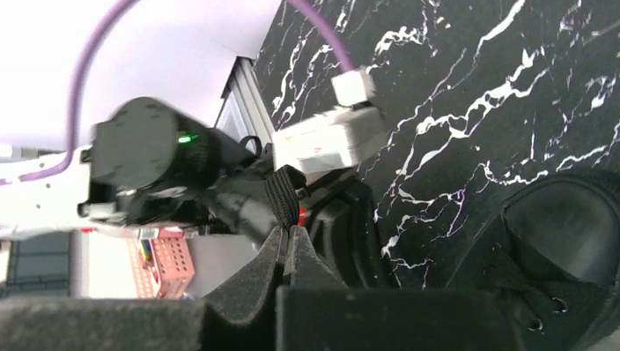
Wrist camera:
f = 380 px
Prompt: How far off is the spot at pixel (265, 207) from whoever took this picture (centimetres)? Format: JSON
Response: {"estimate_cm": 25.5}

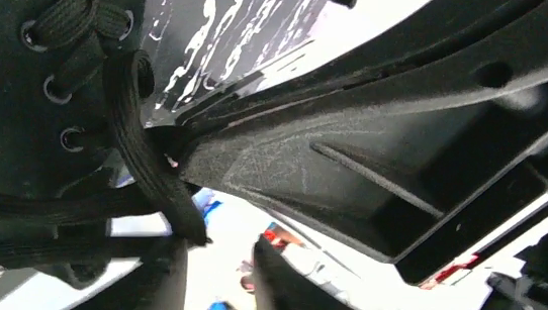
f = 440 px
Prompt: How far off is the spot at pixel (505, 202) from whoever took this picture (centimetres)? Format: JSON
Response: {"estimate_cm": 13.1}

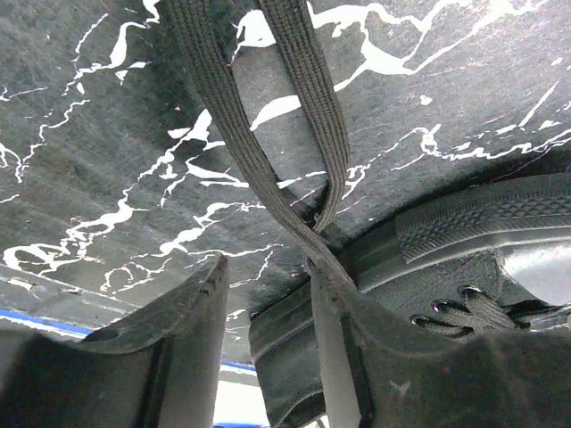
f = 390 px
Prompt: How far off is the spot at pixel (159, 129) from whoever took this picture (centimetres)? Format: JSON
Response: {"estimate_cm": 12.9}

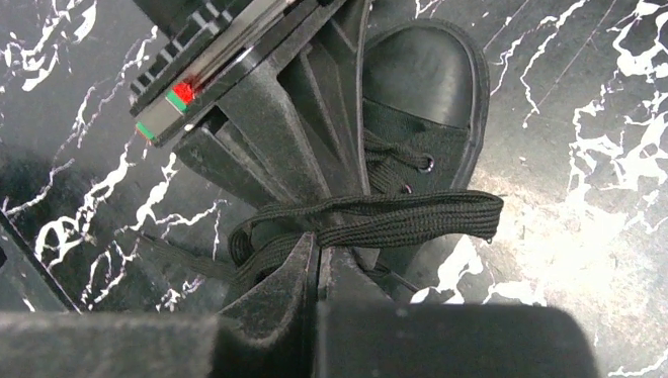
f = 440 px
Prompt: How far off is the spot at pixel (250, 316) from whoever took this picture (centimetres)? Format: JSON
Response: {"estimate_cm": 7.8}

